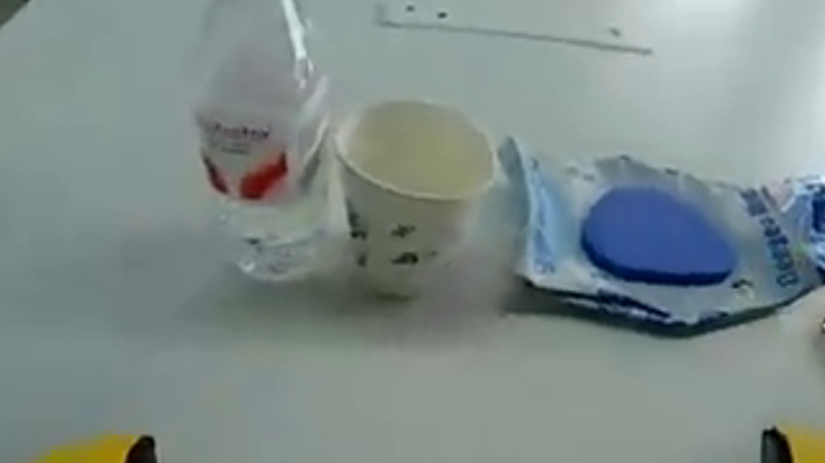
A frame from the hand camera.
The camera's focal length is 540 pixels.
Q: Wedging a spacer between the cup and the bottle near (263, 86), should it be placed just right or left of the cup in the image?
A: left
Q: Which direction, left or right, is a sideways-moving arm going if it passes over the cup before the bottle near (263, 86)?
A: left
